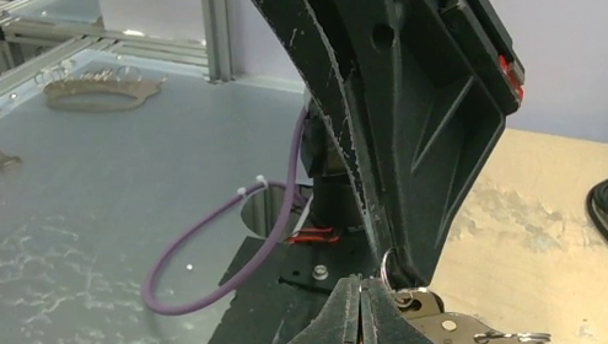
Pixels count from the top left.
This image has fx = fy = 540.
which farther the spot at (182, 11) vs the spot at (407, 125)	the spot at (182, 11)
the spot at (74, 245) range from camera	51.2 cm
the spot at (388, 313) depth estimate	10.5 cm
the spot at (187, 194) camera distance	57.0 cm
sensor-to-spot at (32, 328) distance	43.5 cm
the spot at (593, 109) distance from viewpoint	67.2 cm
true distance the spot at (407, 125) to the spot at (74, 245)	42.0 cm
